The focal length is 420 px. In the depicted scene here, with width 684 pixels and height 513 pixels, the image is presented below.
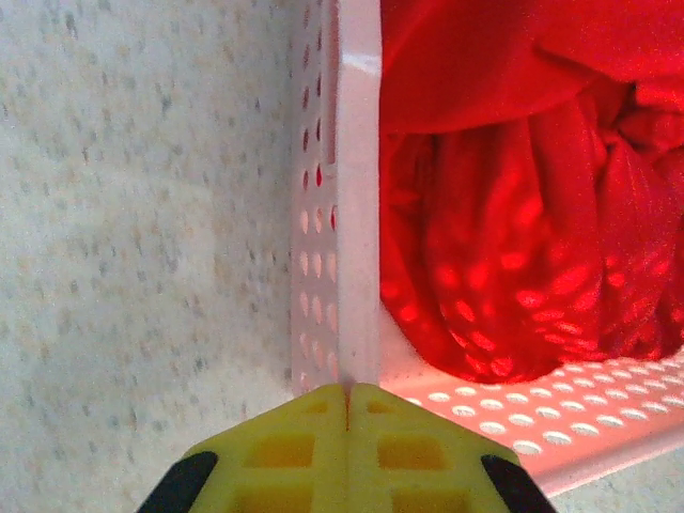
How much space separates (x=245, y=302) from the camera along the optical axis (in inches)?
6.43

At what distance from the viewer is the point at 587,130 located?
0.14 meters

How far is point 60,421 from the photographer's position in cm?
13.7

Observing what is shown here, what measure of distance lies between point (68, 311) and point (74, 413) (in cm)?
3.4

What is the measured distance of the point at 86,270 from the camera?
13.9 cm

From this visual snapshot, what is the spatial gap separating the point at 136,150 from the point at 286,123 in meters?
0.06

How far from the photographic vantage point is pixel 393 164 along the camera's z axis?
161 millimetres

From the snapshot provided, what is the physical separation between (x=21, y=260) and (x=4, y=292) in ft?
0.04

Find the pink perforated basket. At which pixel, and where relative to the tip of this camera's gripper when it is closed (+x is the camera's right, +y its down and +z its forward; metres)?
[358,192], offset (0.002, -0.049, 0.002)

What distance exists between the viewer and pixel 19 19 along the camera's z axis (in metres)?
0.13

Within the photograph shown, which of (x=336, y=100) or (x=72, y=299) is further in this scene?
(x=72, y=299)

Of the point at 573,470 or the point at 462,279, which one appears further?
the point at 462,279

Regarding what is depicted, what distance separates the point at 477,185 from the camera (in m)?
0.15

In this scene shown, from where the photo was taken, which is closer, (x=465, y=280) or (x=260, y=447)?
(x=260, y=447)

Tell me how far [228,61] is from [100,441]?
0.477 feet

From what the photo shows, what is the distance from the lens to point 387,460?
0.07m

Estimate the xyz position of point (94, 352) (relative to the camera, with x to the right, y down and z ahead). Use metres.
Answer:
(-0.085, 0.033, 0.141)

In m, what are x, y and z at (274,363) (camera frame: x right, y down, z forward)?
(-0.028, 0.044, 0.169)
